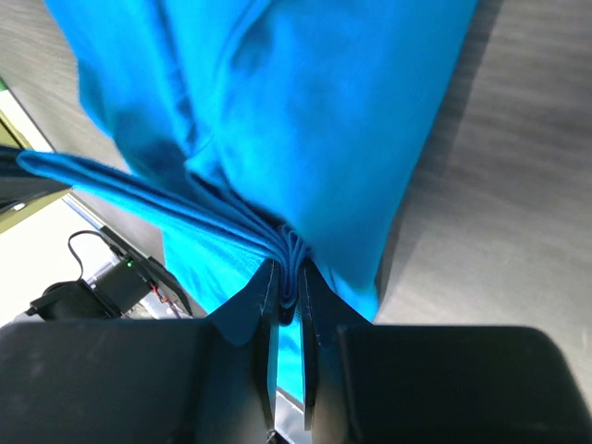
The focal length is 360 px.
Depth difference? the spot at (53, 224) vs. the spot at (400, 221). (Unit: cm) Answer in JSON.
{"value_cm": 59.4}

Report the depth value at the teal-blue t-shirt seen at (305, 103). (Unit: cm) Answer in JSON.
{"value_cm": 10.0}

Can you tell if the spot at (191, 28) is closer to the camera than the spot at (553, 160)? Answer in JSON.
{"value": false}

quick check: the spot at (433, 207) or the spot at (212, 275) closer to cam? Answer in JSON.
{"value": "spot at (433, 207)"}

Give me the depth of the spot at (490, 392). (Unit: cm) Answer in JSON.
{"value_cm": 3.1}

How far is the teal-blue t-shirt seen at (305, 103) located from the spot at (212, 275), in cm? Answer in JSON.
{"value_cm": 18.6}

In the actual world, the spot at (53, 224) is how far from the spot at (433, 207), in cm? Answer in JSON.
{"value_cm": 80.4}

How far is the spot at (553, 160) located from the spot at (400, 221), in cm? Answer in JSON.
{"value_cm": 5.0}

